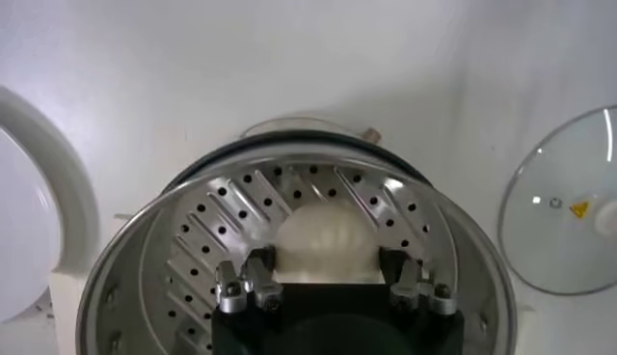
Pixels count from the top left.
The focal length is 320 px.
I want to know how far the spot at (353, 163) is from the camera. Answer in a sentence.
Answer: The spot at (353, 163) lies at roughly 181 mm from the camera.
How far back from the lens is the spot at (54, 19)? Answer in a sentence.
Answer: In this image, the depth of the spot at (54, 19) is roughly 328 mm.
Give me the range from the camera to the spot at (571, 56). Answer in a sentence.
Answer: The distance from the camera to the spot at (571, 56) comes out to 388 mm.
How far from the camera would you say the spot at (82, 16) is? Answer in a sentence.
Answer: In this image, the depth of the spot at (82, 16) is roughly 329 mm.
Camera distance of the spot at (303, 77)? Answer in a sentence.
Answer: The range from the camera to the spot at (303, 77) is 369 mm.
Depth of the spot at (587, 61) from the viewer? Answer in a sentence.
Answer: Seen from the camera, the spot at (587, 61) lies at a depth of 392 mm.
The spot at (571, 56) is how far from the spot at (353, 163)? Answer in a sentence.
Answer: The distance of the spot at (353, 163) from the spot at (571, 56) is about 390 mm.
